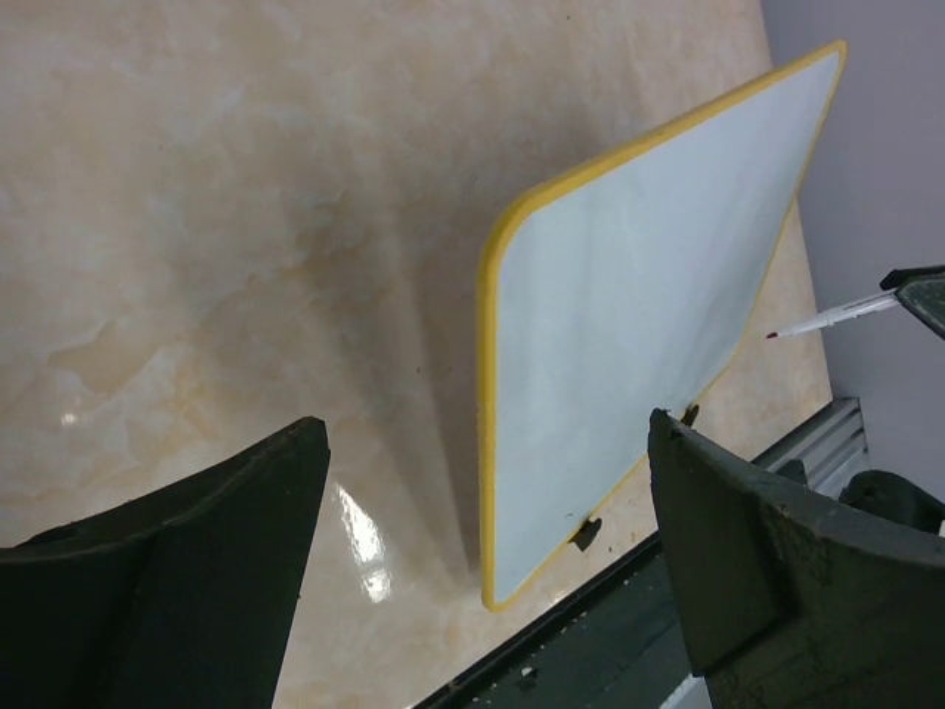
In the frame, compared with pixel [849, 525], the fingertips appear higher.
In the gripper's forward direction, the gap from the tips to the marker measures 17.0 cm.
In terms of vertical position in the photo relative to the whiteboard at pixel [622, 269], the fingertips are further down.
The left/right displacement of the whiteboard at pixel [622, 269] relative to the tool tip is 6.4 cm right.
